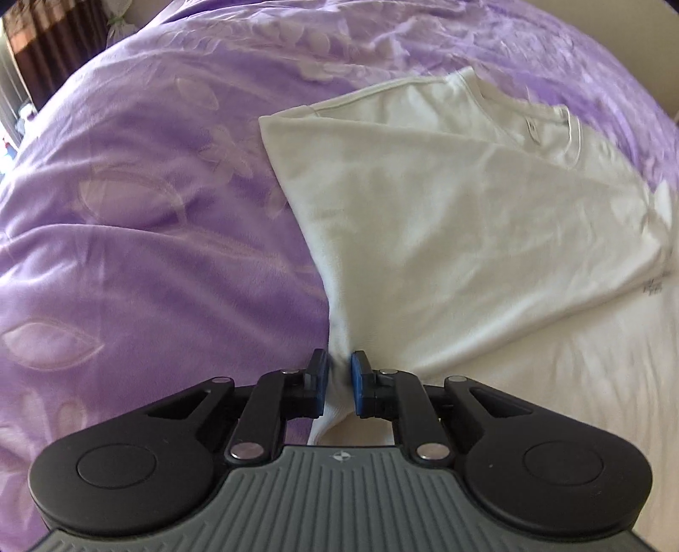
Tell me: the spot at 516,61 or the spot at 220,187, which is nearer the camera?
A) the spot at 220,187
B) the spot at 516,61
A)
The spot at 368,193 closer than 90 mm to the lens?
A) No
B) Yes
A)
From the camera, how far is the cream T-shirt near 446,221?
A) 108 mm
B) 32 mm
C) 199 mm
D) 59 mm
C)
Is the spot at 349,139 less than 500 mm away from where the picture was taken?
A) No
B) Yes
B)
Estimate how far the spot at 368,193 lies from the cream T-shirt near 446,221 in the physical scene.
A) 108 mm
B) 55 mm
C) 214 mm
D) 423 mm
B)
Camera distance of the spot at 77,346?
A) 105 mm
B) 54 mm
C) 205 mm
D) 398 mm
A)
